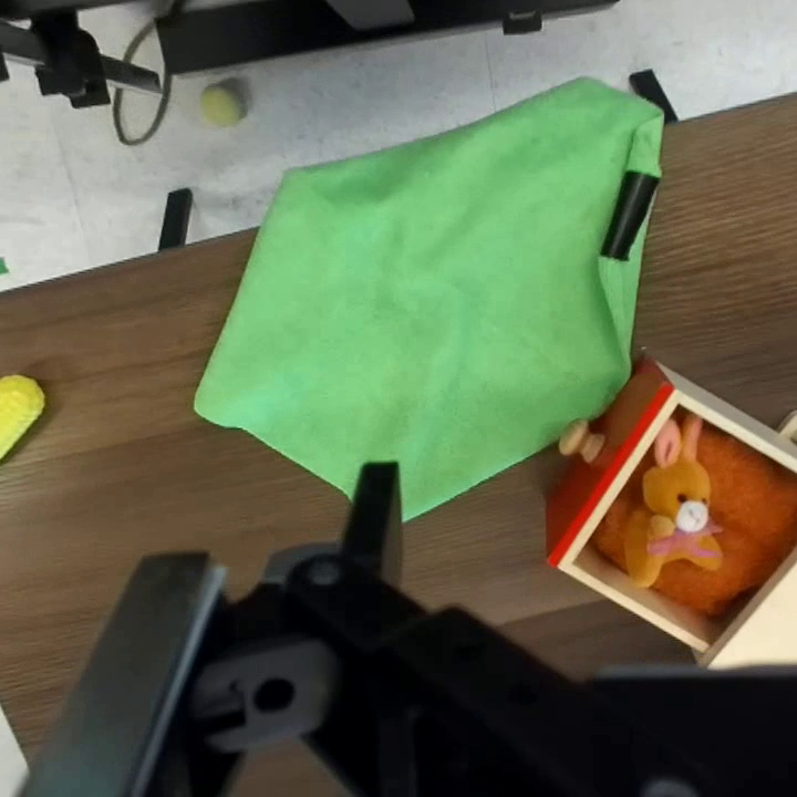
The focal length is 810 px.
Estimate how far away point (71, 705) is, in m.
0.088
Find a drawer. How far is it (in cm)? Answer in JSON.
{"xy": [580, 498], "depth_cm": 45.1}
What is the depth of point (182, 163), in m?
1.136
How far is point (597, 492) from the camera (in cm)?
43.7
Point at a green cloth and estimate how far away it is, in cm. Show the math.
Location: (433, 298)
Edge pixels: (269, 209), (630, 349)
Apparent span = √((630 - 269)² + (349 - 209)²) = 387 px
Actual span ≈ 22.3 cm
Depth = focal length · actual span / apparent span = 810 · 22.3 / 387 = 46.7 cm
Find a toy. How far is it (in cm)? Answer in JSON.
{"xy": [678, 489], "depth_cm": 43.8}
